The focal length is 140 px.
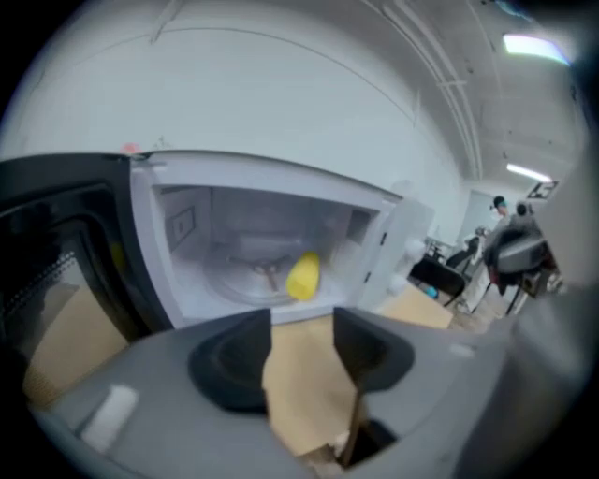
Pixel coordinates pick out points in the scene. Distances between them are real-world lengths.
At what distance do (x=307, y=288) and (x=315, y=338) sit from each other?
0.332 feet

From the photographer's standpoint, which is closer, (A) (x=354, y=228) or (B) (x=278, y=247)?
(A) (x=354, y=228)

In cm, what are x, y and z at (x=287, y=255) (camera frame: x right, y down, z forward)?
(-3.5, 4.2, 37.1)

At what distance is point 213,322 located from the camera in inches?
2.55

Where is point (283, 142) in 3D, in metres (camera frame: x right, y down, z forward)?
(-0.017, -0.091, 0.115)

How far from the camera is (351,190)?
16.0cm

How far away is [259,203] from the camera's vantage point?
1.242ft

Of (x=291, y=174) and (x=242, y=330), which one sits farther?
(x=291, y=174)

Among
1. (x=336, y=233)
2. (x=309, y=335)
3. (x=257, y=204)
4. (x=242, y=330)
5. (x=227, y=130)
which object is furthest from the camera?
(x=257, y=204)

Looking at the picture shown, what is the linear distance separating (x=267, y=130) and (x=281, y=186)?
5.4 centimetres

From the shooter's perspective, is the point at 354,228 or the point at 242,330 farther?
the point at 354,228

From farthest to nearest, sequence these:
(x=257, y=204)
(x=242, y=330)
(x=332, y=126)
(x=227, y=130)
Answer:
1. (x=257, y=204)
2. (x=332, y=126)
3. (x=227, y=130)
4. (x=242, y=330)

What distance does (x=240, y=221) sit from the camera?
0.383 m

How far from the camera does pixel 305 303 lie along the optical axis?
0.757ft

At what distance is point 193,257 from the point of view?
0.816 feet

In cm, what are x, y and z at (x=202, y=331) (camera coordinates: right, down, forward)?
(-4.8, 4.4, 5.3)

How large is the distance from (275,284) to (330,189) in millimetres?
201

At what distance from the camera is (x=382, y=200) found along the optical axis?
18.5 cm

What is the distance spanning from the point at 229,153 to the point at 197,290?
22.0cm

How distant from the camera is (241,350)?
0.206 feet

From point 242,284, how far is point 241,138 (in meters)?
0.232

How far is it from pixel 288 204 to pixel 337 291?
0.884 feet

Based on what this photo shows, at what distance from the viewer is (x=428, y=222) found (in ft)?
0.689
